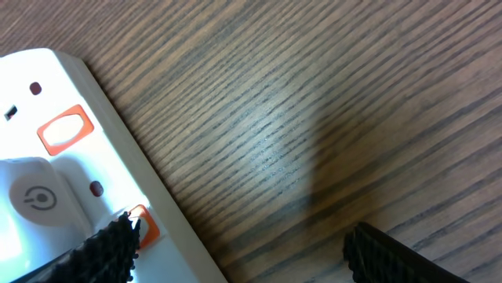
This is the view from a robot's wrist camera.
[request] Check which of the orange-red switch at (144, 225) and the white plug at (32, 199) is farther from the camera.
[reply] the orange-red switch
[request] how far away is pixel (290, 44) from the camera in this shot
[reply] about 11.5 cm
[request] Is pixel (273, 164) nearer than 30 cm to the camera or not? (Y/N)
[reply] Y
[request] how far the white plug at (32, 199) from the orange-red switch at (144, 225)
[reply] about 3.9 cm
[request] Estimate how far from the lens pixel (392, 98) is.
[reply] about 10.6 cm
[request] Need depth of pixel (420, 264) from the camera.
[reply] about 6.4 cm
[request] Camera distance of pixel (129, 119)?
[reply] about 13.3 cm
[request] Any idea how far pixel (290, 44) is from pixel (446, 155)?
[reply] about 7.9 cm
